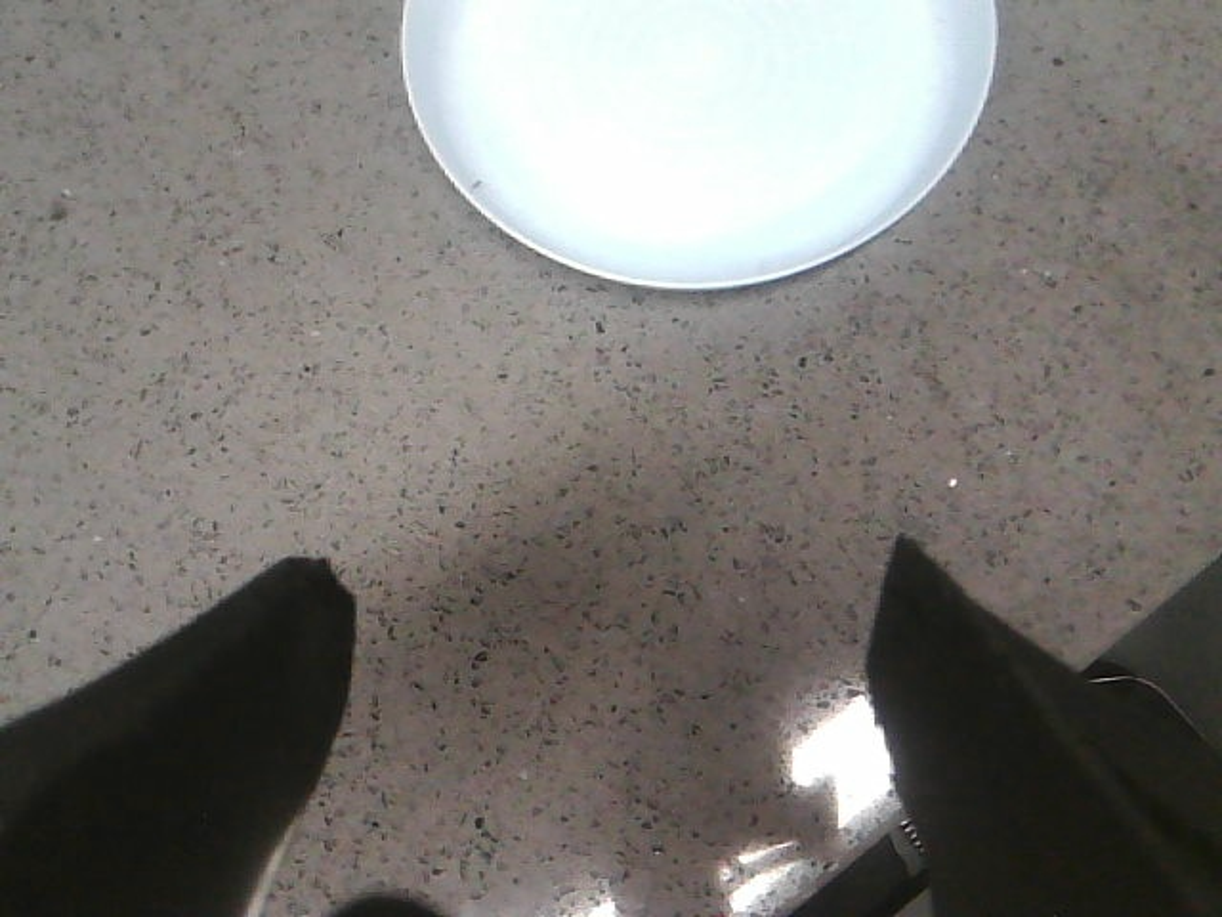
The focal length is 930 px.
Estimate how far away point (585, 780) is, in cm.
24.9
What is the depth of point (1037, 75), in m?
0.304
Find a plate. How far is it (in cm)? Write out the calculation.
Position in the image: (684, 144)
Edges: (428, 144), (963, 144)
Size in the image = 963 - 428 = 535 px
Real size ≈ 16.0 cm
Distance = focal length * real size / size in the image = 930 * 16.0 / 535 = 27.8 cm
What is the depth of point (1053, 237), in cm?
28.7
